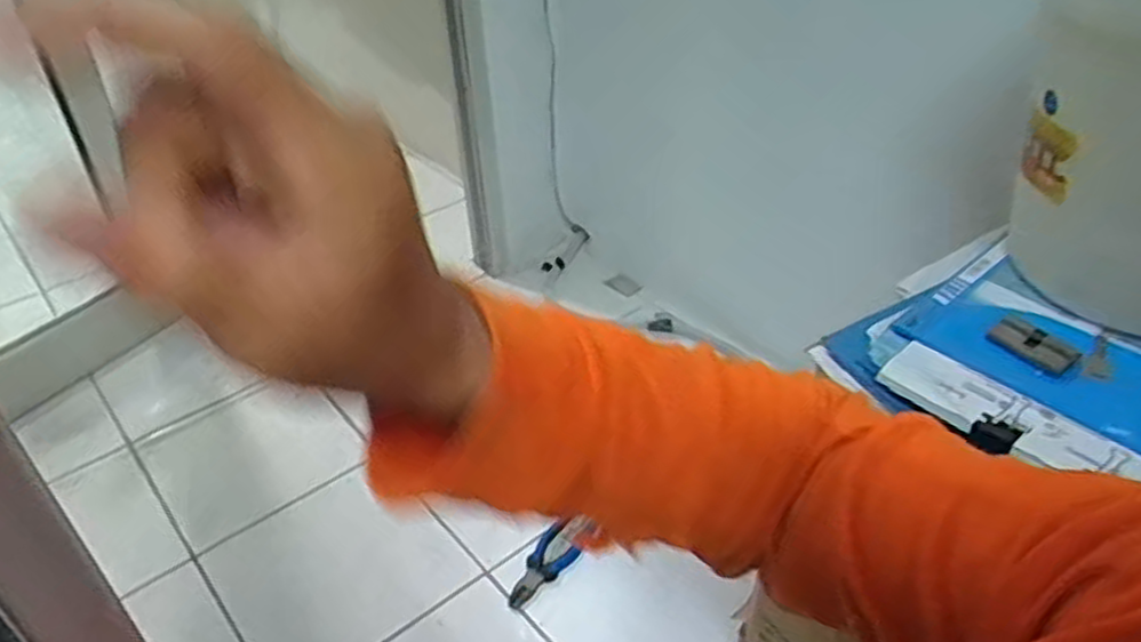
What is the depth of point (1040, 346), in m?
0.686
